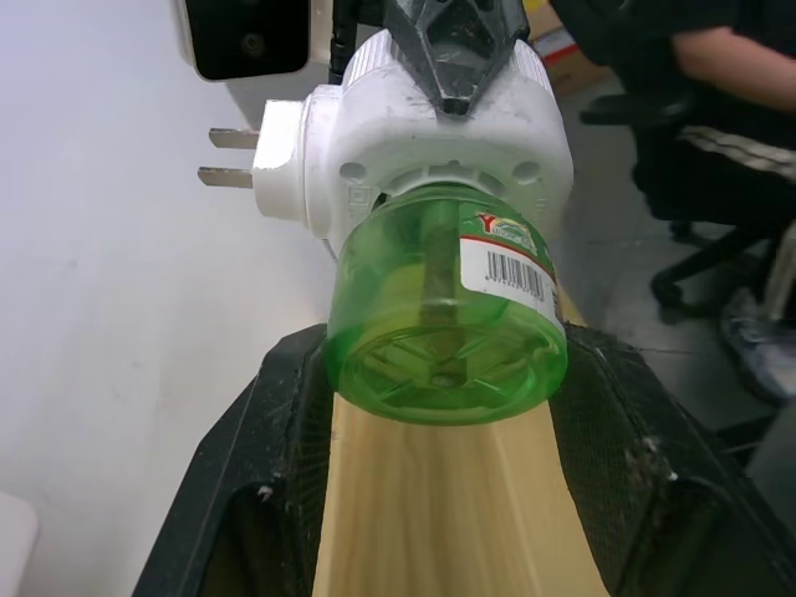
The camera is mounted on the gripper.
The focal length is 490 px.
Tell me the width of the translucent green liquid bottle in the real world. Roughly is fine.
about 38 mm
Estimate the camera's range to the translucent green liquid bottle. Roughly is fine.
about 73 mm
